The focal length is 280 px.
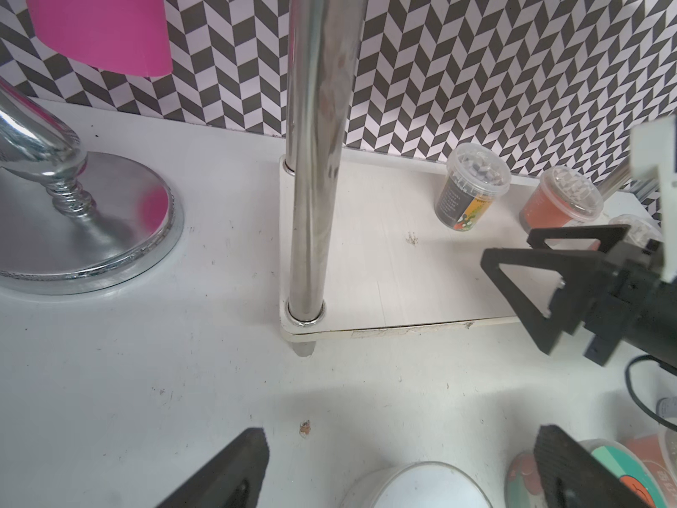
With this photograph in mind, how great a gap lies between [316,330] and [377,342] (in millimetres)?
97

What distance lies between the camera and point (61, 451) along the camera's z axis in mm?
225

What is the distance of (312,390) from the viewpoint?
0.26m

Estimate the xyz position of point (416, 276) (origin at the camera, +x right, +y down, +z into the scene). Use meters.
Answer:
(0.078, 0.021, 0.269)

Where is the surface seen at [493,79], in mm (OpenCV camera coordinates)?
(244, -255, 425)

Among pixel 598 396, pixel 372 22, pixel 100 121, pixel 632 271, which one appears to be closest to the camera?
pixel 632 271

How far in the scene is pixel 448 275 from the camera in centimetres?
27.5

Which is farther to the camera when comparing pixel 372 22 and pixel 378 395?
pixel 372 22

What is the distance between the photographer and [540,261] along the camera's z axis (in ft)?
0.56

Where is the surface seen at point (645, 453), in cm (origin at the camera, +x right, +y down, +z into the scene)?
(31.0, 18.9, 22.5)

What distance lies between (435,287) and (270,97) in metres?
0.35

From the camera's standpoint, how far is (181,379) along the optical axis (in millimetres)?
256

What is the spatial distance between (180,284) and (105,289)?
0.185ft

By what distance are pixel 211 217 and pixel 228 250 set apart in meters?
0.05

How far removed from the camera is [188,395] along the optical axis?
25.0 cm

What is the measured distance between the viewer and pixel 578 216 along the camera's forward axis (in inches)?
11.06

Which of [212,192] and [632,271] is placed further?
[212,192]

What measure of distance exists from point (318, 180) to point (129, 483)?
9.45 inches

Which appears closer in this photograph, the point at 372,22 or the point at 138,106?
the point at 372,22

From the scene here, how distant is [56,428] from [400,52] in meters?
0.50

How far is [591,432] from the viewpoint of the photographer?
10.38 inches

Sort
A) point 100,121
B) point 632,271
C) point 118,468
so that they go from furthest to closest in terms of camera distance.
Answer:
1. point 100,121
2. point 118,468
3. point 632,271

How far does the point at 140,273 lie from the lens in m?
0.30
